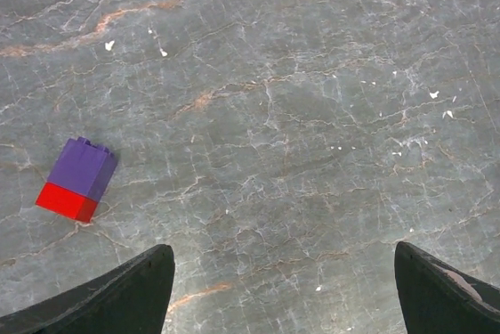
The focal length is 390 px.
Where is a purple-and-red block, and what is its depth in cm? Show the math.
Pixel: (76, 179)
Opposite edges: (61, 215), (95, 144)
Size in the image = sqrt((95 - 61)^2 + (215 - 144)^2) = 79 px
Real size: about 5.9 cm
Depth = focal length * real size / size in the image = 390 * 5.9 / 79 = 29.1 cm
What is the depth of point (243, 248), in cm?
33.8
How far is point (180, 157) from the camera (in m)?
0.340
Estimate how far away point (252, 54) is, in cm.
36.4
